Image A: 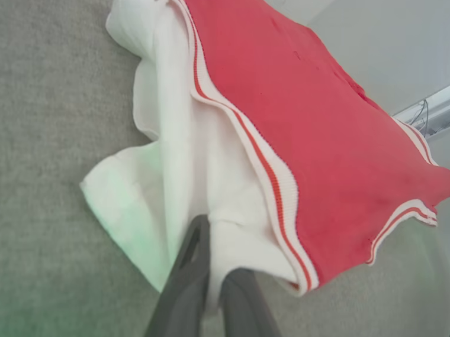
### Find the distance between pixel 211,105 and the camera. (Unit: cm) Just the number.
14.3

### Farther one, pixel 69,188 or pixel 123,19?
pixel 123,19

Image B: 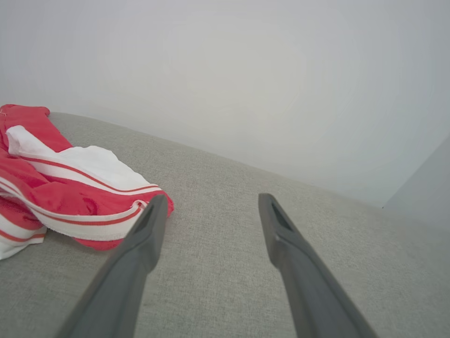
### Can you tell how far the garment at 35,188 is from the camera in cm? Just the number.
18.0

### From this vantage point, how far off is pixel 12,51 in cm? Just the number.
48.0

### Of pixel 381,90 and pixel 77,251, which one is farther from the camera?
pixel 381,90

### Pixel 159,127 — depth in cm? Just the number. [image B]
59.8

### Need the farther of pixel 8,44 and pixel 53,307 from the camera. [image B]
pixel 8,44

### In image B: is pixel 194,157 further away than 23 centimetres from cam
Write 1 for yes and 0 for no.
1

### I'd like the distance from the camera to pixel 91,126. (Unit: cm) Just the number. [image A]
12.6

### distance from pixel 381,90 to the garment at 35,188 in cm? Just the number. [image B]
71.3

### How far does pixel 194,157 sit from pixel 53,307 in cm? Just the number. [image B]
28.9

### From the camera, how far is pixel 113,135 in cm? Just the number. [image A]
13.1

